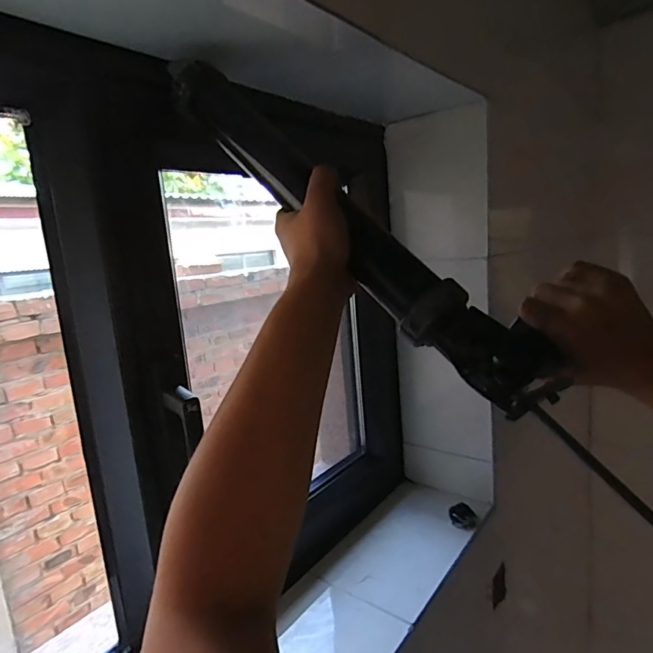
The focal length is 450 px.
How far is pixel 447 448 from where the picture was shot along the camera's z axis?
0.953 metres

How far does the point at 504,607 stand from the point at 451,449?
165.4 cm

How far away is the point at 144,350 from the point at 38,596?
166.6 cm

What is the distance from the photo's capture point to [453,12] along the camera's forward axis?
844 millimetres

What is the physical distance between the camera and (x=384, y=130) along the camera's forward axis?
0.891 metres

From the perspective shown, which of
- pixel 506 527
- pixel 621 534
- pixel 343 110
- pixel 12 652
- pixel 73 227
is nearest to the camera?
pixel 73 227

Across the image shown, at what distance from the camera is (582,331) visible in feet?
1.239

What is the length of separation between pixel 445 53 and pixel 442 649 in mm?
2307

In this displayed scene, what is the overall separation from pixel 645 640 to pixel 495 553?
64.3 cm

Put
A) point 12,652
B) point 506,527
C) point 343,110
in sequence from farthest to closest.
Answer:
1. point 506,527
2. point 12,652
3. point 343,110

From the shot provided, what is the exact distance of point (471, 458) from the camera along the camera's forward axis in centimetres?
92.5

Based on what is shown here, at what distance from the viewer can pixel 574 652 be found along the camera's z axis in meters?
1.997

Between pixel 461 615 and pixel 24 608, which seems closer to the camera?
pixel 24 608

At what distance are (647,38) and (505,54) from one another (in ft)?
0.754

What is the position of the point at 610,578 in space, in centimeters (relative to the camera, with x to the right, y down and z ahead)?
(121.7, 107.9, 194.8)

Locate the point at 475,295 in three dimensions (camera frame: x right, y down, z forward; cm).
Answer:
(28.1, -5.9, 85.5)

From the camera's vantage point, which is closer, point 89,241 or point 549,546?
point 89,241

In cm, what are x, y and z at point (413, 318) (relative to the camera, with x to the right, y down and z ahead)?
(7.2, -0.7, 37.9)

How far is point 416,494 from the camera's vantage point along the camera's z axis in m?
0.989

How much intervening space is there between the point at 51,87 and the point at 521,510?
2329mm

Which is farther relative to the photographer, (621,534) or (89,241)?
(621,534)

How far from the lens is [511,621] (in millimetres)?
2082

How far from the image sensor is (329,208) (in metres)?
0.390
